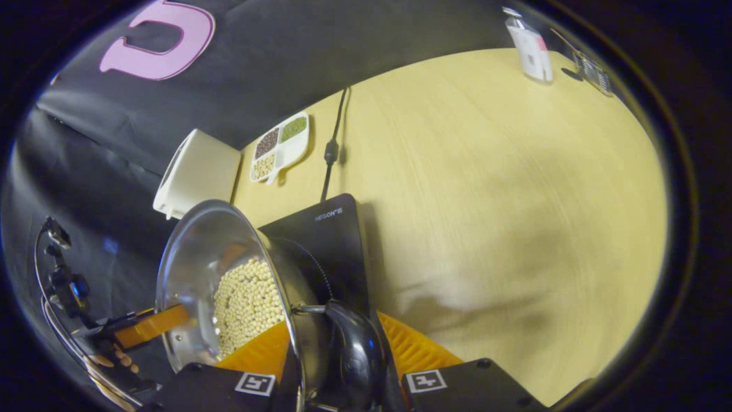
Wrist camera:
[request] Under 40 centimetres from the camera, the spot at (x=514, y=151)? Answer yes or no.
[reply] Yes.
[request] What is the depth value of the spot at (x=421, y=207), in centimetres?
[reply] Approximately 24.3 centimetres.
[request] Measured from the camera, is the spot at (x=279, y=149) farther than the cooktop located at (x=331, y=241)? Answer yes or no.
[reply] Yes.
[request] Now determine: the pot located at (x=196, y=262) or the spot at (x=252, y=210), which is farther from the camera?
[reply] The spot at (x=252, y=210).
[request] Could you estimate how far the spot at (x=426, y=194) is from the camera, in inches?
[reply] Approximately 9.7 inches.
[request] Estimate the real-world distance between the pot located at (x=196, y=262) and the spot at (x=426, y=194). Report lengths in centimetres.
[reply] Approximately 30.6 centimetres.
